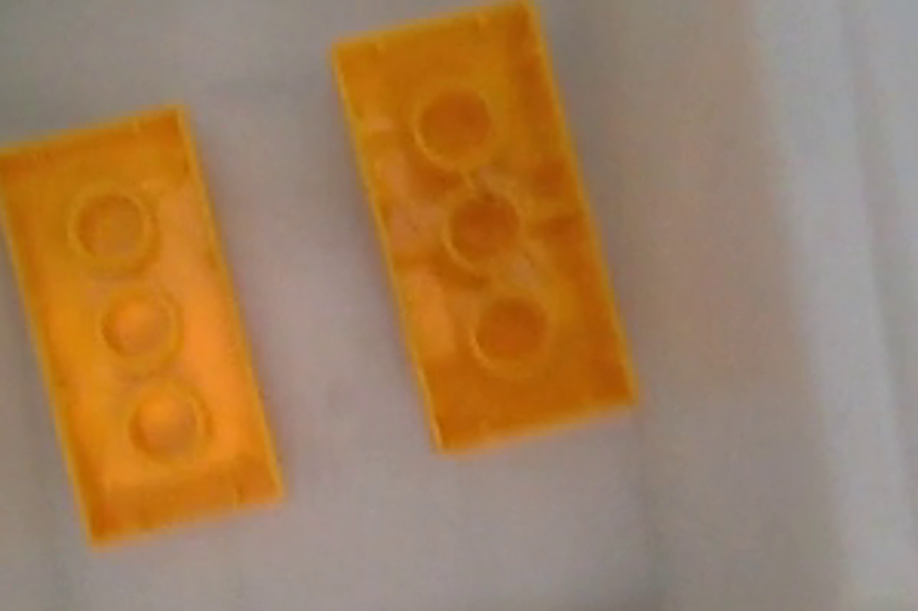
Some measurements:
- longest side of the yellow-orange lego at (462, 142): 6.3 cm
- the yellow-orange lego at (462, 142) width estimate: 3.1 cm
